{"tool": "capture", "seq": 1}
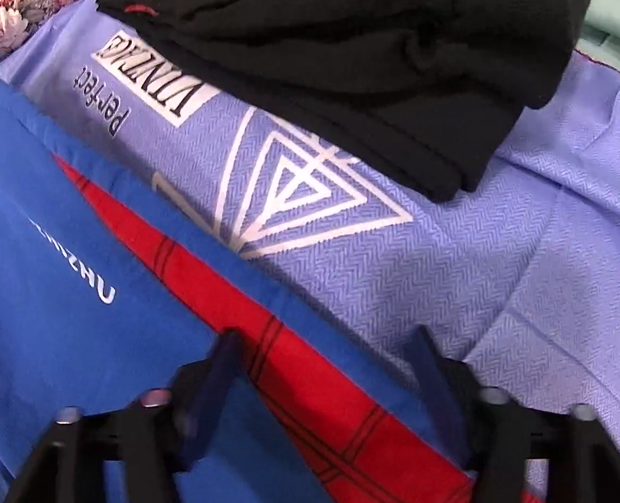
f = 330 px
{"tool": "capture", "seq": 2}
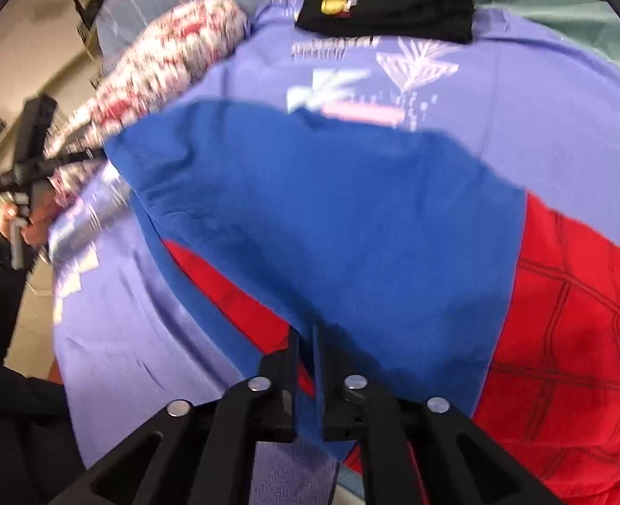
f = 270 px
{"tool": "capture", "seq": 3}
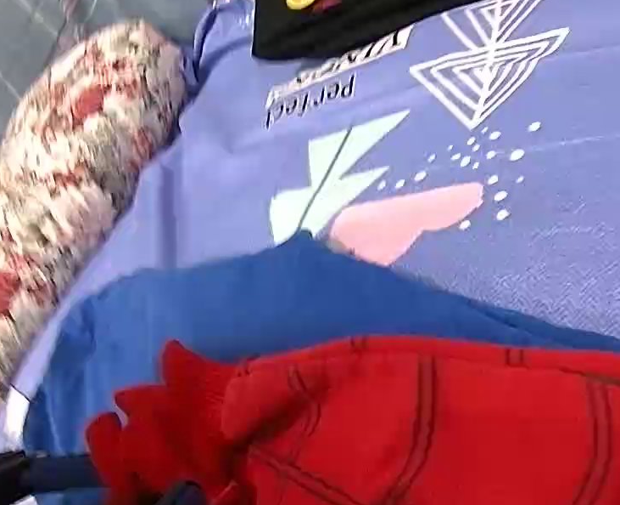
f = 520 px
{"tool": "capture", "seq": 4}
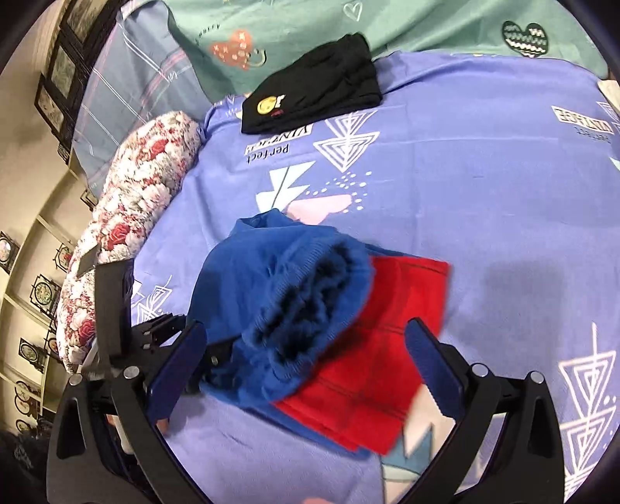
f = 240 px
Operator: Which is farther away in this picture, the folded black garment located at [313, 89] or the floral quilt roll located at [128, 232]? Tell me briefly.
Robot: the floral quilt roll
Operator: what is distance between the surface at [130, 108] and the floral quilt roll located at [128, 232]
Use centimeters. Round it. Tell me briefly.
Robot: Estimated: 64 centimetres.
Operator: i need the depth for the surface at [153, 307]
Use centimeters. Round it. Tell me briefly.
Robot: About 37 centimetres from the camera.
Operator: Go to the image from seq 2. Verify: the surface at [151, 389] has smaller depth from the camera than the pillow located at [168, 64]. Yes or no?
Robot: Yes
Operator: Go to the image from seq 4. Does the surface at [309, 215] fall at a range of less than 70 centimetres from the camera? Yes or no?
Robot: Yes
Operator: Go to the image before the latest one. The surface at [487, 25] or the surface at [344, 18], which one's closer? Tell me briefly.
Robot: It looks like the surface at [487, 25] is nearer.
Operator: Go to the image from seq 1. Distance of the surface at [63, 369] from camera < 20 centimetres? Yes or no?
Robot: Yes
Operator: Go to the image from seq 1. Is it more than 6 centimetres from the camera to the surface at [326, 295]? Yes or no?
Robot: Yes
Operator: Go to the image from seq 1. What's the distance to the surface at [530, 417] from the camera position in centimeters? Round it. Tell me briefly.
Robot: Roughly 6 centimetres from the viewpoint.
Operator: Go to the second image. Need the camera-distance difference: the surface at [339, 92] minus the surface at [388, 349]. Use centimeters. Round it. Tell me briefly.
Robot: 16 centimetres more distance.
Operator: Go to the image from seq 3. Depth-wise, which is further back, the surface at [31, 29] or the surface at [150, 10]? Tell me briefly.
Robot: The surface at [31, 29], I'd say.
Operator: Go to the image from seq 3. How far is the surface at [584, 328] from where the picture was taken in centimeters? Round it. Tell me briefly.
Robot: It's 15 centimetres away.
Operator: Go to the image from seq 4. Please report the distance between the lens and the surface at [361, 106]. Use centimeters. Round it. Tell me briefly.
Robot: That's 34 centimetres.
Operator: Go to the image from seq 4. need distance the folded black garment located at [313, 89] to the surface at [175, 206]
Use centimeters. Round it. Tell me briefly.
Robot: It comes to 44 centimetres.
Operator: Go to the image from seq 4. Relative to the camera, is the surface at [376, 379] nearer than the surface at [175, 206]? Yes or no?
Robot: Yes
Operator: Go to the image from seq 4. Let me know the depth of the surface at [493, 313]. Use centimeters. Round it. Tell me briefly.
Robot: I'd say 14 centimetres.
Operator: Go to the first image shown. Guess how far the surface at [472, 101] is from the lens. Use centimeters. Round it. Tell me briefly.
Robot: 12 centimetres.
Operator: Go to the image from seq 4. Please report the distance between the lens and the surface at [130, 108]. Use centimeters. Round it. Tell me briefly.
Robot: I'd say 66 centimetres.
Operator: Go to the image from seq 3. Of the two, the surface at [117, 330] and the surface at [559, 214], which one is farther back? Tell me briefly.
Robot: My answer is the surface at [117, 330].
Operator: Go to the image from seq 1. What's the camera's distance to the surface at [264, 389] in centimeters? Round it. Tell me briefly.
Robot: Depth: 11 centimetres.
